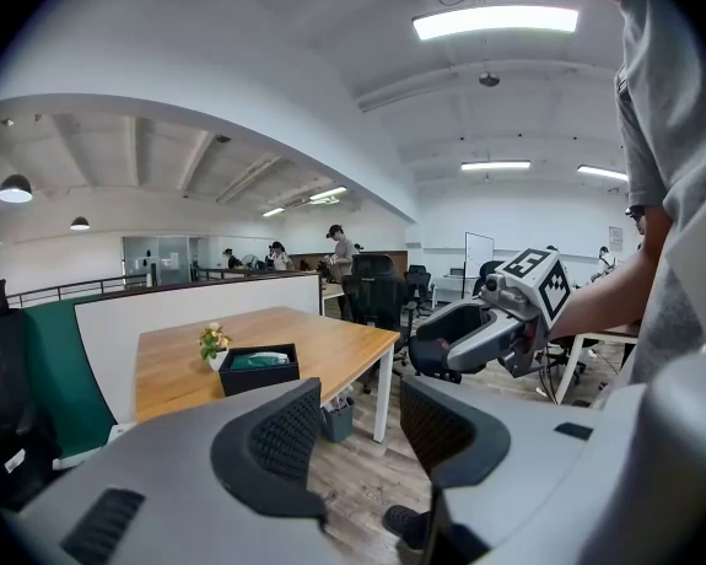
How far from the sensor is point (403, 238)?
4743mm

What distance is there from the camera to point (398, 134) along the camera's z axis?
2786 millimetres

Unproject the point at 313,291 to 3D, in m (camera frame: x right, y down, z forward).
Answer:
(-0.381, 0.089, 1.773)

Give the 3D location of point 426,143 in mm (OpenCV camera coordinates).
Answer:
(1382, -2668, 2909)

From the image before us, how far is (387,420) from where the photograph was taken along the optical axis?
1.150m

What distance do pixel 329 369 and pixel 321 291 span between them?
4.329 ft

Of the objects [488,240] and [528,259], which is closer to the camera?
[528,259]

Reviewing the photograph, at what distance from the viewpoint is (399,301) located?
4.435ft

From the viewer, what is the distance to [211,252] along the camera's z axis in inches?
194.48

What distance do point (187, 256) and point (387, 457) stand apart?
660.8cm

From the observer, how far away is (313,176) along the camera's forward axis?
14.317ft

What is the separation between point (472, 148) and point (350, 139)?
8.211 ft

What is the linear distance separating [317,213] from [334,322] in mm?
5310

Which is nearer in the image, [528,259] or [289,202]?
[528,259]

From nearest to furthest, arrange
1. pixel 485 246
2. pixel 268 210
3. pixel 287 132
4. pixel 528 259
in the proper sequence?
pixel 528 259, pixel 287 132, pixel 485 246, pixel 268 210

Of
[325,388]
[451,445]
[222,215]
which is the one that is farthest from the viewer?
[222,215]

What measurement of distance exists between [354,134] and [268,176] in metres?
3.109

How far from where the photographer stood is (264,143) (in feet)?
4.281

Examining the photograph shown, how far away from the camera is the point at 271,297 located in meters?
1.398

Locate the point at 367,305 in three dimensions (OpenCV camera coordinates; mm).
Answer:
(114, 177, 1427)

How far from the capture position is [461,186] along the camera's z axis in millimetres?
3859

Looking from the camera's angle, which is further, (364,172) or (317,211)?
(317,211)

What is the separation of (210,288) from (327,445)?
1.237m
